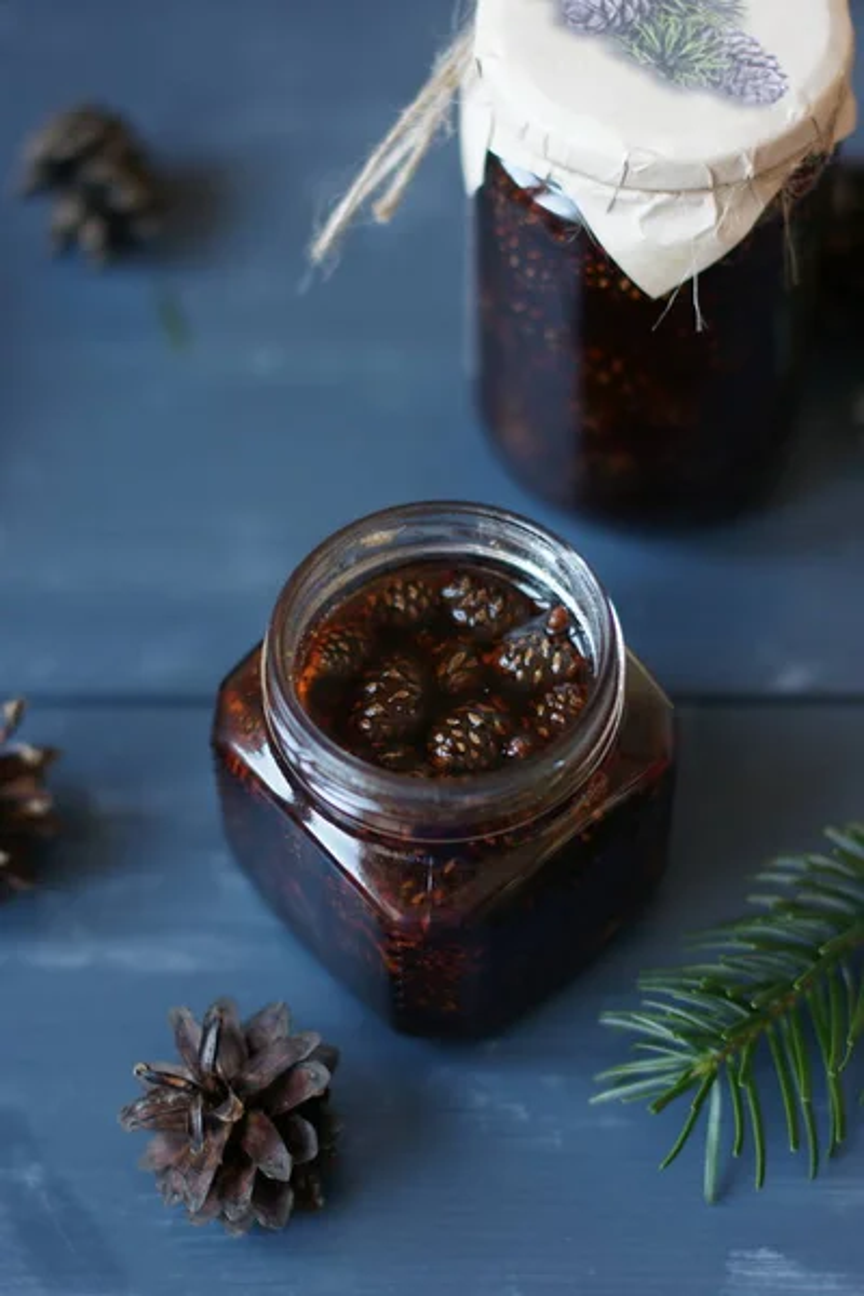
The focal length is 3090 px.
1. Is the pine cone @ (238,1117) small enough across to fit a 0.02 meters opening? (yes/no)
no
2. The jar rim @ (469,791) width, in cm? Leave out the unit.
6.2
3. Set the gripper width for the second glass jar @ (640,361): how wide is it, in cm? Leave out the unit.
6.3
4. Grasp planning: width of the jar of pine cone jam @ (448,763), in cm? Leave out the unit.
8.1
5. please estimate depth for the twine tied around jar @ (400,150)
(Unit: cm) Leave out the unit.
58.6
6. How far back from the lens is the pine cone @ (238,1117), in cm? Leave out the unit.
54.3
